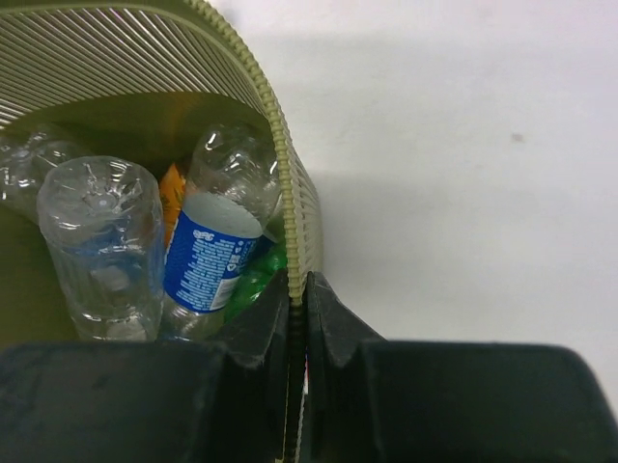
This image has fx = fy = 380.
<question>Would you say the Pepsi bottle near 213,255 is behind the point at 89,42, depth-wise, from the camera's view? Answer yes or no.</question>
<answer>Yes.</answer>
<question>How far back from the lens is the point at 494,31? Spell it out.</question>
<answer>Forty-two centimetres.</answer>
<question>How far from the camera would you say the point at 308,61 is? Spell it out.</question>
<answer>Forty-three centimetres.</answer>
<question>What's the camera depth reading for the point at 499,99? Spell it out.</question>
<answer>Forty-two centimetres.</answer>
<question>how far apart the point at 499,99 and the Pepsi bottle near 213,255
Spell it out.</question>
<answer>Thirty-six centimetres.</answer>
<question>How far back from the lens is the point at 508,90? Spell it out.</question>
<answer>Forty-two centimetres.</answer>
